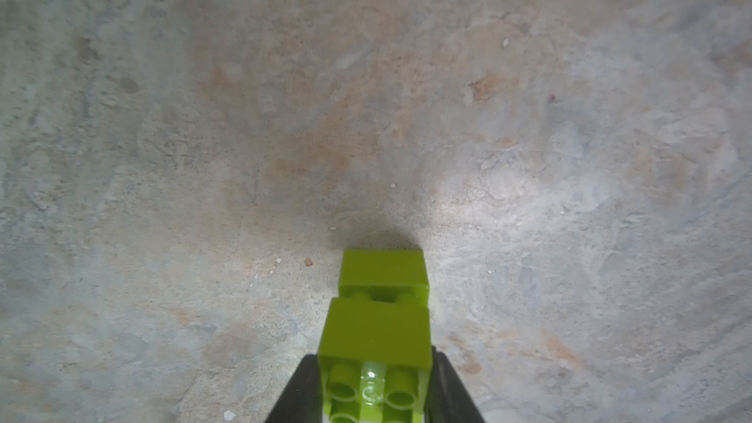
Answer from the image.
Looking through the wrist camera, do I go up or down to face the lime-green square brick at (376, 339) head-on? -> That's a move up.
